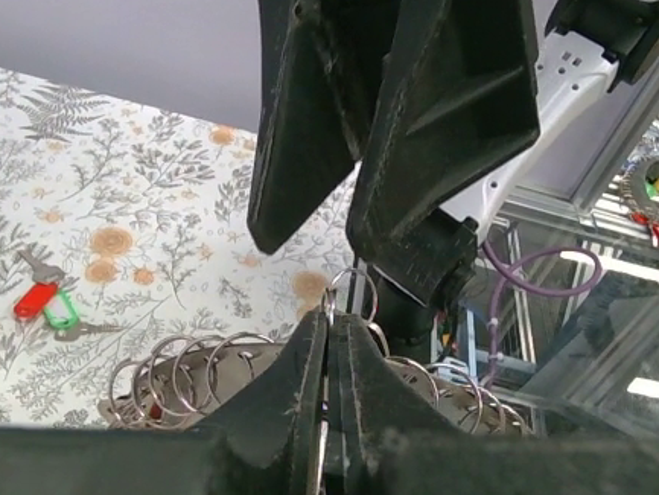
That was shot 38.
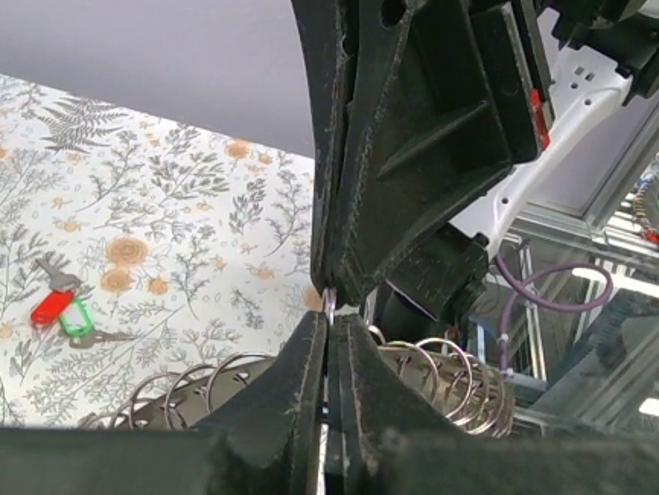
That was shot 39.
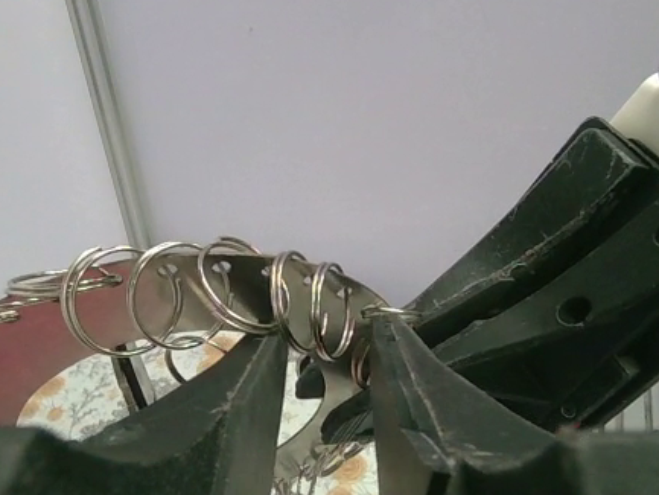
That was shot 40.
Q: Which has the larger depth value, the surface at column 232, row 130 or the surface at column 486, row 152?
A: Looks like the surface at column 232, row 130.
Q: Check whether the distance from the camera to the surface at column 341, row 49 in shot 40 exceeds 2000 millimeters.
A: no
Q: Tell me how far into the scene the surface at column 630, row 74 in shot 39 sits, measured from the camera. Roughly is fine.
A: About 481 millimeters from the camera.
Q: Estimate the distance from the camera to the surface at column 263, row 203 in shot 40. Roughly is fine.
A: I'd estimate 872 millimeters.
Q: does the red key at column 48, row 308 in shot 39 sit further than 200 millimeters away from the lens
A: yes
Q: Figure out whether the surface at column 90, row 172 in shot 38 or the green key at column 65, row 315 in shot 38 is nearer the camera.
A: Pretty sure it's the green key at column 65, row 315 in shot 38.
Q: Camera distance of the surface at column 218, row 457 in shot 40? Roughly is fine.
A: The surface at column 218, row 457 in shot 40 sits about 66 millimeters away.
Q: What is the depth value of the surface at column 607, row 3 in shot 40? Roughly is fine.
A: About 582 millimeters.
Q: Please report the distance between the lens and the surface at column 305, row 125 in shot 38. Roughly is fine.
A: Roughly 190 millimeters from the viewpoint.
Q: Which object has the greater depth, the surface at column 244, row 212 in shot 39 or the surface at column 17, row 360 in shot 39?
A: The surface at column 244, row 212 in shot 39, by depth.
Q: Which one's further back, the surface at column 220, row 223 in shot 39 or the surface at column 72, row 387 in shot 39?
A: The surface at column 220, row 223 in shot 39, by depth.
